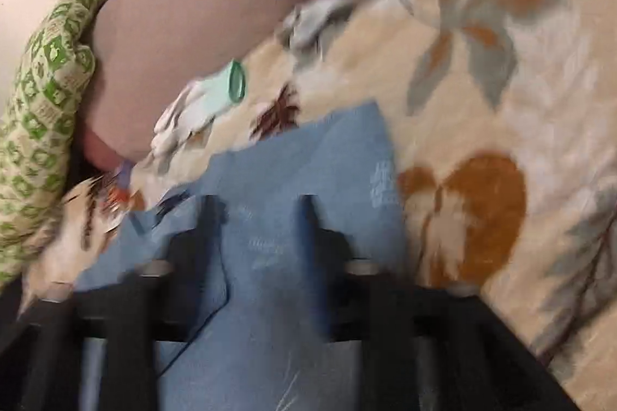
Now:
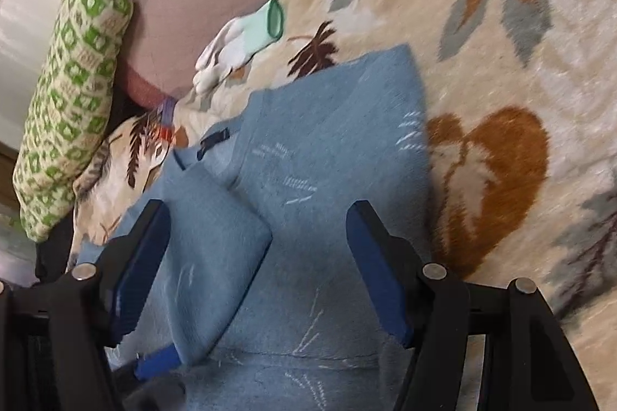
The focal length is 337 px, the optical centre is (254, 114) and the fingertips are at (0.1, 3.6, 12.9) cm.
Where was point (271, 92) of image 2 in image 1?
[233, 154]
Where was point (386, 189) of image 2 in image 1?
[360, 242]
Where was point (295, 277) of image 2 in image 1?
[265, 341]
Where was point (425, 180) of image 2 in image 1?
[401, 232]
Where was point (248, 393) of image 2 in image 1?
out of view
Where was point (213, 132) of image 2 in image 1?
[172, 195]
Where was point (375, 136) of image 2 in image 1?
[345, 191]
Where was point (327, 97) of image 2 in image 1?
[292, 156]
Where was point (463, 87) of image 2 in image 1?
[433, 137]
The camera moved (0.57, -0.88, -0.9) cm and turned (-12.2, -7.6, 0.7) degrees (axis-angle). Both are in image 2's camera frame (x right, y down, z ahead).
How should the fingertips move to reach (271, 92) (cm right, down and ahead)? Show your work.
Same point in image 1: (233, 154)
Lens distortion: small
With the camera's turn undone = (233, 154) rotated by (12.2, 7.6, -0.7) degrees = (278, 82)
Disparity in y = 82 - 92 = -10 px
Pixels from centre = 82 - 114 = -32 px
Depth = (focal length * move down - pixels from centre * move ahead) / disparity = (337 * (-0.88) - (-32) * (-0.9)) / (-10) = (-296.56 - 28.8) / (-10) = -325.36 / (-10) = 32.5 cm
Right of the camera = (x - centre x) * depth / focal length = (271 - 254) * 32.5 / 337 = 1.6 cm
Down from the camera = (y - centre y) * depth / focal length = (92 - 114) * 32.5 / 337 = -2.1 cm
From the fingertips = (right, down, depth) - fingertips = (1.6, -2.1, 32.5) - (0.1, 3.6, 12.9) = (1.5, -5.7, 19.6) cm
Between the fingers? no
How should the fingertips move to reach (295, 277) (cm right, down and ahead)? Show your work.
Same point in image 1: (265, 341)
Lens distortion: too large to triangulate
Depth: about 21.4 cm
Right of the camera: about 2.9 cm
Down from the camera: about 11.4 cm
From the fingertips = (right, down, depth) - fingertips = (2.9, 11.4, 21.4) - (0.1, 3.6, 12.9) = (2.8, 7.8, 8.5) cm
Between the fingers? no
